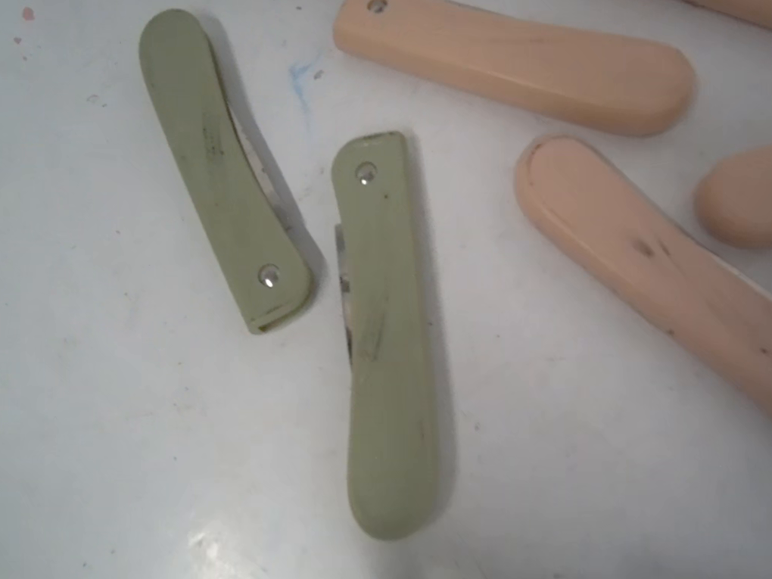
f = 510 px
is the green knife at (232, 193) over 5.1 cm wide No
